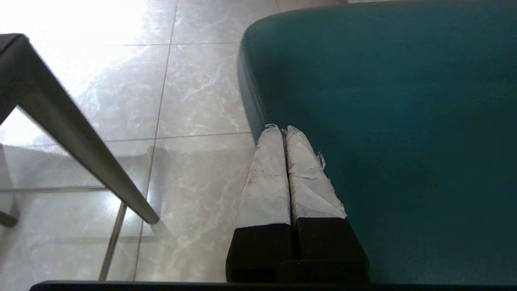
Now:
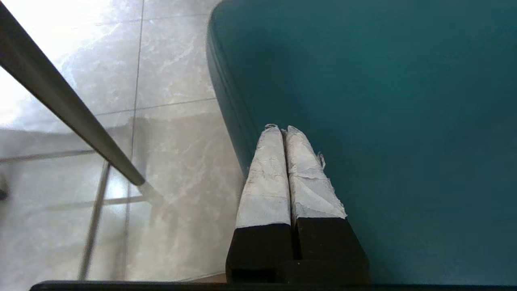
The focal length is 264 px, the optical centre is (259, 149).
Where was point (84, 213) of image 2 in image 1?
[92, 250]
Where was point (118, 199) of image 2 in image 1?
[129, 237]
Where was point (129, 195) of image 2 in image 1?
[141, 234]
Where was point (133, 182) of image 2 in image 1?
[145, 220]
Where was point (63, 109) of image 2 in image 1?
[87, 158]
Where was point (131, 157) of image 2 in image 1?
[146, 191]
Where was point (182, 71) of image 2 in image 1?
[206, 101]
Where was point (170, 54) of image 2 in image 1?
[195, 82]
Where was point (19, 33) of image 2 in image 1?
[54, 89]
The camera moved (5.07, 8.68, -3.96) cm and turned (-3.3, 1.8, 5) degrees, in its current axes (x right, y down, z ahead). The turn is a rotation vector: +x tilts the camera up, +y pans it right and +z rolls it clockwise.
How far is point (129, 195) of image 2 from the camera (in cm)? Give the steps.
Match in image 1: (141, 234)
Lens distortion: small
Without the rotation = (141, 234) rotated by (3.3, -1.8, -5) degrees = (140, 229)
Shift in y = 229 - 195 = 34 px
Pixels from centre = 229 - 149 = 80 px
Depth = (focal length * move down - pixels from centre * move ahead) / shift = (264 * 8.68 - 80 * (-3.96)) / 34 = (2291.52 - (-316.8)) / 34 = 2608.32 / 34 = 76.7 cm
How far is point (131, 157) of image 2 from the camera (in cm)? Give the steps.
Match in image 1: (146, 191)
Lens distortion: small
Without the rotation = (146, 191) rotated by (3.3, -1.8, -5) degrees = (141, 186)
Shift in y = 186 - 157 = 29 px
Pixels from centre = 186 - 149 = 37 px
Depth = (focal length * move down - pixels from centre * move ahead) / shift = (264 * 8.68 - 37 * (-3.96)) / 29 = (2291.52 - (-146.52)) / 29 = 2438.04 / 29 = 84.1 cm
